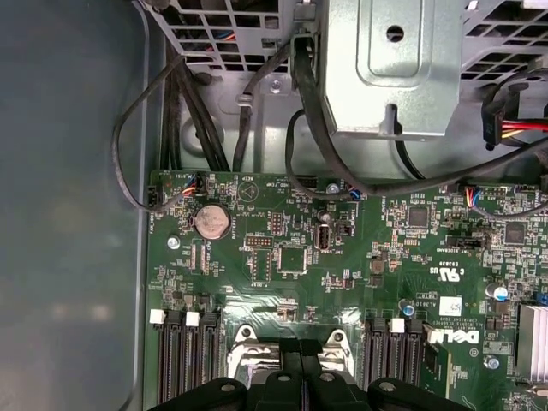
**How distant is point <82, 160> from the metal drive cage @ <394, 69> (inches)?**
5.1 inches.

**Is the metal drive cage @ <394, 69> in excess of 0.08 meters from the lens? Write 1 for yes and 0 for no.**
1

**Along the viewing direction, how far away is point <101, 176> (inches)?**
6.2 inches.

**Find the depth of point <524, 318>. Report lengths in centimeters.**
19.6 centimeters.

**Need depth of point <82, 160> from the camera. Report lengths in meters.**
0.142 meters.

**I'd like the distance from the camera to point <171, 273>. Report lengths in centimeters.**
20.7 centimeters.

